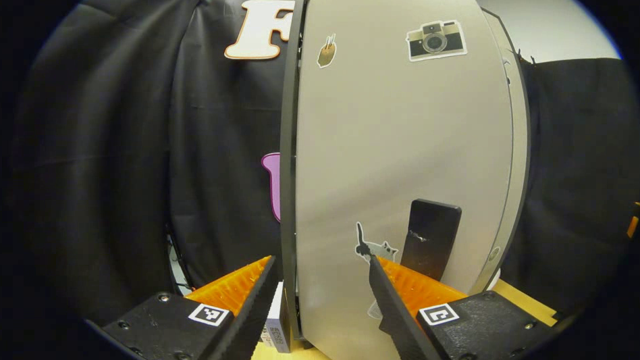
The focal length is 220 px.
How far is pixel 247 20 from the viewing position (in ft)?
1.61

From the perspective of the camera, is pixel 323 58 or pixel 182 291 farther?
pixel 182 291

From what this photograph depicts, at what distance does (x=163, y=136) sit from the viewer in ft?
1.61

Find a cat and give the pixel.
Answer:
[375,250]

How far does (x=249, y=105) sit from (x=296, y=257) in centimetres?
49.6

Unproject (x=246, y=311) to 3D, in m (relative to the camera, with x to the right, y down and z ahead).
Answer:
(-0.034, 0.069, 0.077)

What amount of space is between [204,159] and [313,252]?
1.626ft

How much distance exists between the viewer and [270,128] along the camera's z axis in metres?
0.60

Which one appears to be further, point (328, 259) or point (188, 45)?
point (188, 45)

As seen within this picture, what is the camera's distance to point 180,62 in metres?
0.48

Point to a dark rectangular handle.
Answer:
[431,240]

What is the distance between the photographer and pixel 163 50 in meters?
0.39

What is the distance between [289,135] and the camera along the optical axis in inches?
10.84

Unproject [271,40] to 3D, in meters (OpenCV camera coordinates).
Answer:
(-0.155, -0.483, 0.520)

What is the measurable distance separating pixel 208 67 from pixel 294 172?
0.56 metres

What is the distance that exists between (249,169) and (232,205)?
0.468 ft

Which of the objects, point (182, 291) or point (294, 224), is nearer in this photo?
point (294, 224)

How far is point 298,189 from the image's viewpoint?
28.5 cm

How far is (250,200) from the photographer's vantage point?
65.3 cm
